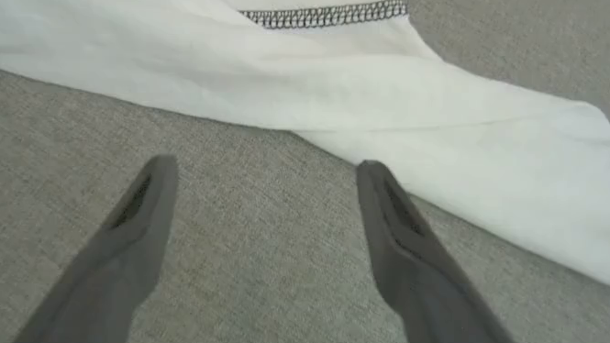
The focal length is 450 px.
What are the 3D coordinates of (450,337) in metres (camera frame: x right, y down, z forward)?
(0.021, 0.024, 0.071)

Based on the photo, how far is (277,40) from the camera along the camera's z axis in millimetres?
143

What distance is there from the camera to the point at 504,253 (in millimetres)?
188

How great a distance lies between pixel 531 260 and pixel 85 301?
17.4 cm

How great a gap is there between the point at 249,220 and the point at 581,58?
176 millimetres

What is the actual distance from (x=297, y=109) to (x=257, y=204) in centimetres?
3.4

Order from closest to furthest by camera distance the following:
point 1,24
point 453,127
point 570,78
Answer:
point 1,24, point 453,127, point 570,78

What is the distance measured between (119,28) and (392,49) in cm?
9.9

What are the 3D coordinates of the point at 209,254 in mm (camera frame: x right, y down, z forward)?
(-29, 25, 136)

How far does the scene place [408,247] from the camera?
83mm

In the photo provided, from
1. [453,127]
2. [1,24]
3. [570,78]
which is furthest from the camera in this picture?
[570,78]

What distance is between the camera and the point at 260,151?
0.481ft

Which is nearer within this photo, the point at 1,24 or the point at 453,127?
the point at 1,24

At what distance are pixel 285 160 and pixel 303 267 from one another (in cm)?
3.4

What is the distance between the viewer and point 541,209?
0.186 m

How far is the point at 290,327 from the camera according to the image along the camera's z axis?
140 millimetres

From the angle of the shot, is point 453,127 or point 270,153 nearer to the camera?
point 270,153

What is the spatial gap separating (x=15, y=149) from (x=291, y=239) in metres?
0.088

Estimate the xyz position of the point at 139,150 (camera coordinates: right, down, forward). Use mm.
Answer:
(-51, -6, 134)

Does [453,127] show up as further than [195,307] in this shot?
Yes

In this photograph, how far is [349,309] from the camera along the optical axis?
0.148 meters

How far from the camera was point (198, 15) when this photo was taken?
137 mm

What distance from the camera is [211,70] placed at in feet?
0.445
